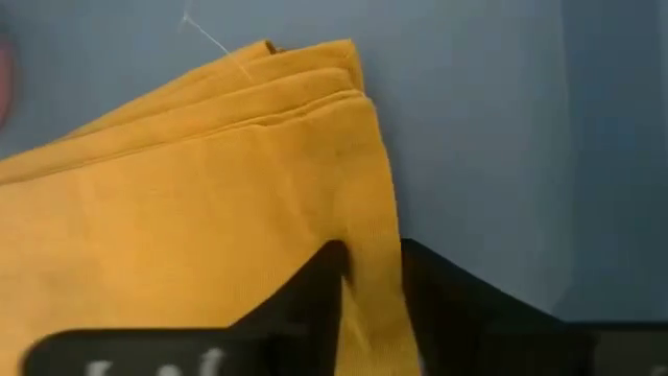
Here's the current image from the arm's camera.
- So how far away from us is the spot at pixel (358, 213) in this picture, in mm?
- 107 millimetres
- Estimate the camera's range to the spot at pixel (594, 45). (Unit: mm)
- 91 millimetres
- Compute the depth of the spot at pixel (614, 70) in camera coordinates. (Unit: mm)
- 91 millimetres
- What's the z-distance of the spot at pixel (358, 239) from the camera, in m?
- 0.108 metres
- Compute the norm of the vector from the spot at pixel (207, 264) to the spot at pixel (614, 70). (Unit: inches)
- 5.6 inches
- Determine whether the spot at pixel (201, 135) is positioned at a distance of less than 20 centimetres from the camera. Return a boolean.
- True
